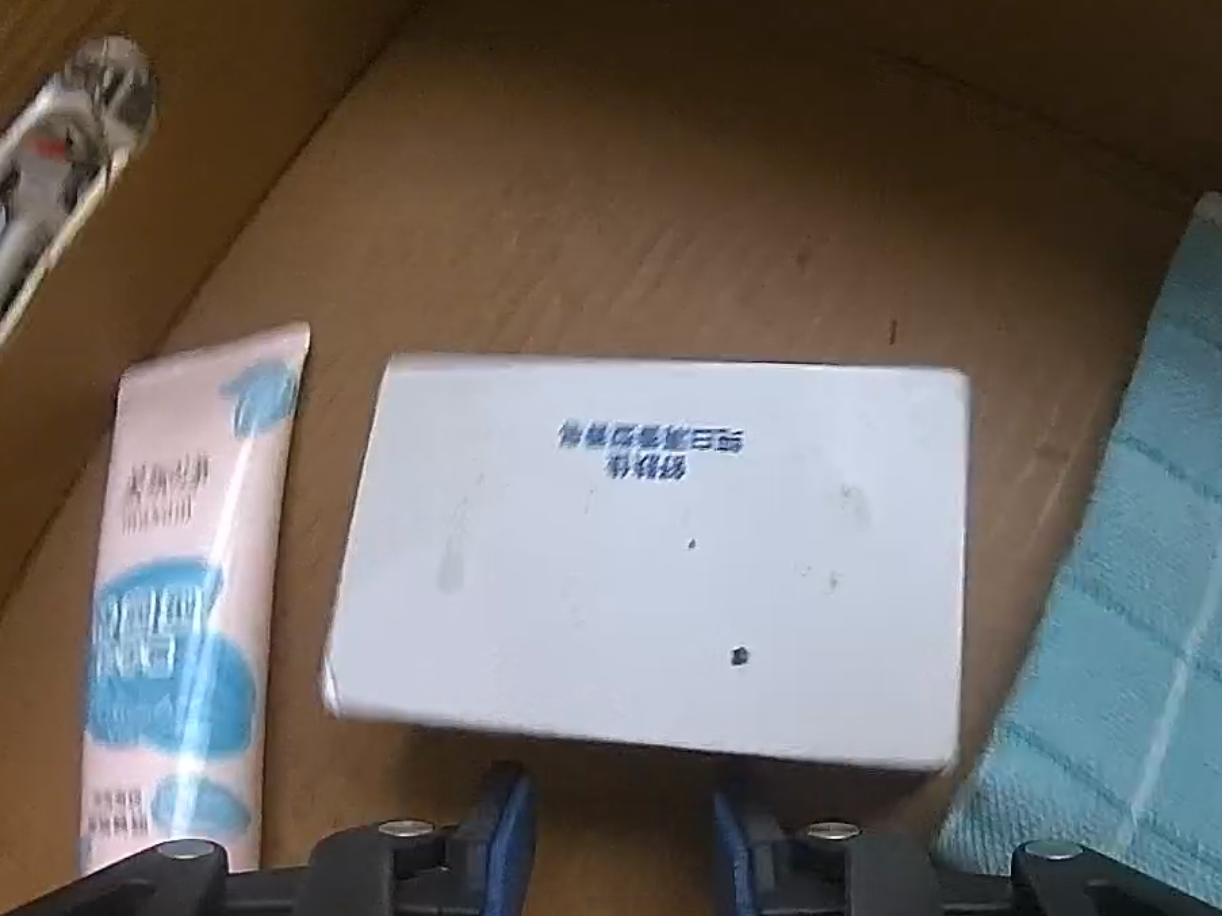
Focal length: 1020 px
How long is the white box at its longest point? Give it in centimeters. Tell me briefly.

It's 9.5 cm long.

Estimate depth: the white box. Give it in centimeters. Tell me briefly.

It's about 14.5 cm away.

